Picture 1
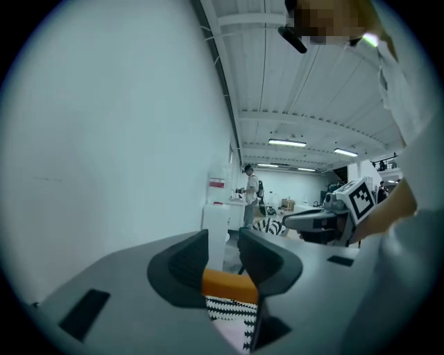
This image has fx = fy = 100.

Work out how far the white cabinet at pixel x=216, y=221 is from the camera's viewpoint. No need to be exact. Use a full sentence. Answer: The camera is separated from the white cabinet at pixel x=216, y=221 by 1.1 m.
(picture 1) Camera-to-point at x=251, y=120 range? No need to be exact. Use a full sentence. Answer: The camera sees the point at x=251, y=120 at a depth of 2.7 m.
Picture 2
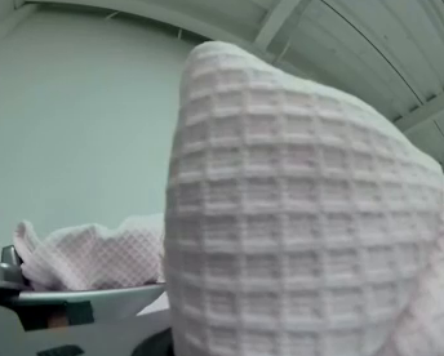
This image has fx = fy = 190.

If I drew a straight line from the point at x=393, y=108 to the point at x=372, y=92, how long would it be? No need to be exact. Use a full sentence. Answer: The estimated distance from the point at x=372, y=92 to the point at x=393, y=108 is 0.4 m.
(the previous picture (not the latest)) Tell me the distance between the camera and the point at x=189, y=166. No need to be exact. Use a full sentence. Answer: Looking through the camera, the point at x=189, y=166 is about 0.9 m away.
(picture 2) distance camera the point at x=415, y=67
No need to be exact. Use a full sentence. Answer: From where the picture was taken, the point at x=415, y=67 is about 1.2 m away.
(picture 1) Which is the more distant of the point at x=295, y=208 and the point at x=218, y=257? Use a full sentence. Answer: From the camera's viewpoint, the farther of the point at x=295, y=208 and the point at x=218, y=257 is the point at x=295, y=208.
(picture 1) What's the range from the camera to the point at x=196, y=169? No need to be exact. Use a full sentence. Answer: From where the picture was taken, the point at x=196, y=169 is about 1.0 m away.
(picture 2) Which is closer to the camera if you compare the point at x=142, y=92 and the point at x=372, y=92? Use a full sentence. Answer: Of the point at x=142, y=92 and the point at x=372, y=92, the shallower in depth is the point at x=142, y=92.
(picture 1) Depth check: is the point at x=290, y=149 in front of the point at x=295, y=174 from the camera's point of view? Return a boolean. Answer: True
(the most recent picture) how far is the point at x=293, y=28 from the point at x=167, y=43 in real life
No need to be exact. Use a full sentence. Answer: The segment joining the point at x=167, y=43 and the point at x=293, y=28 has a length of 1.0 m.
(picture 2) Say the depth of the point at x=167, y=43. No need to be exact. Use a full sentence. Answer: The camera sees the point at x=167, y=43 at a depth of 1.4 m.
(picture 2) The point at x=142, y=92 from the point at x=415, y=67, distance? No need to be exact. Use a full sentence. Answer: Between the point at x=142, y=92 and the point at x=415, y=67, the distance is 2.4 m.
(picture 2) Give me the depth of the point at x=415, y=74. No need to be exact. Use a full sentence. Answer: The estimated depth of the point at x=415, y=74 from the camera is 1.3 m.
